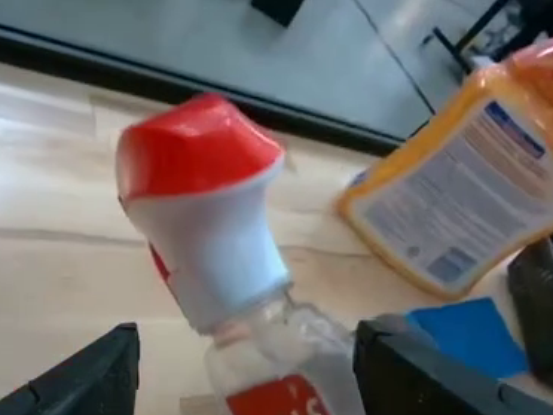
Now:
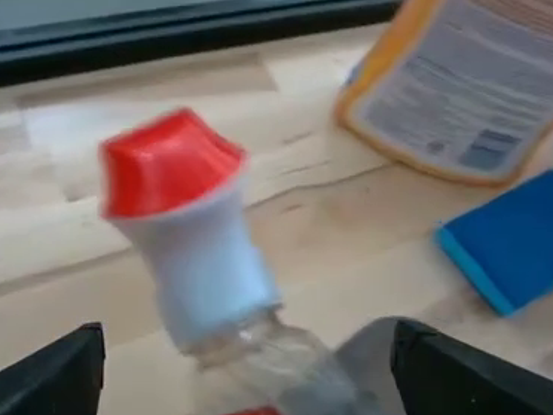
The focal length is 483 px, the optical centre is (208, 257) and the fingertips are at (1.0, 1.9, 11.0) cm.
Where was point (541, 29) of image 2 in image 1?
[512, 179]
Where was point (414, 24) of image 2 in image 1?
[423, 149]
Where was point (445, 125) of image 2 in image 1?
[425, 235]
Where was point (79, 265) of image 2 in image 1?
[115, 240]
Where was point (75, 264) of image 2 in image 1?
[112, 238]
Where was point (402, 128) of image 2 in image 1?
[391, 229]
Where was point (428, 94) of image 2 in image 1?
[420, 206]
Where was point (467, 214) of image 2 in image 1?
[425, 311]
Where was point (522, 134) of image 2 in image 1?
[479, 259]
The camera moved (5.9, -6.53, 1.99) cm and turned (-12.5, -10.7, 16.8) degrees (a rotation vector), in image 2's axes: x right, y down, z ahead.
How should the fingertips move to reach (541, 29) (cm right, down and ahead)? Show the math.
Same point in image 1: (512, 179)
Lens distortion: small
With the camera's turn undone = (512, 179) rotated by (12.5, 10.7, -16.8) degrees = (629, -81)
Shift in y = -81 - 29 = -110 px
Pixels from centre = -81 - 257 = -338 px
Depth = (focal length * move down - pixels from centre * move ahead) / shift = (483 * (-6.53) - (-338) * 1.99) / (-110) = (-3153.99 - (-672.62)) / (-110) = -2481.37 / (-110) = 22.6 cm
Right of the camera ≈ 15.9 cm
Down from the camera ≈ -10.8 cm
Offset = (right, down, depth) - fingertips = (15.9, -10.8, 22.6) - (1.0, 1.9, 11.0) = (14.9, -12.7, 11.6) cm
If I closed now, would that point be between the fingertips? no
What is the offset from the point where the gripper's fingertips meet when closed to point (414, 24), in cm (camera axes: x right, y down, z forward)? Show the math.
Same point in image 1: (423, 149)
Lens distortion: small
With the camera's turn undone = (423, 149) rotated by (12.5, 10.7, -16.8) degrees = (502, -75)
Shift in y = -75 - 24 = -99 px
Pixels from centre = -75 - 257 = -332 px
Depth = (focal length * move down - pixels from centre * move ahead) / shift = (483 * (-6.53) - (-332) * 1.99) / (-99) = (-3153.99 - (-660.68)) / (-99) = -2493.31 / (-99) = 25.2 cm
Right of the camera ≈ 10.9 cm
Down from the camera ≈ -12.3 cm
Offset = (right, down, depth) - fingertips = (10.9, -12.3, 25.2) - (1.0, 1.9, 11.0) = (9.9, -14.2, 14.2) cm
If I closed now, would that point be between the fingertips? no
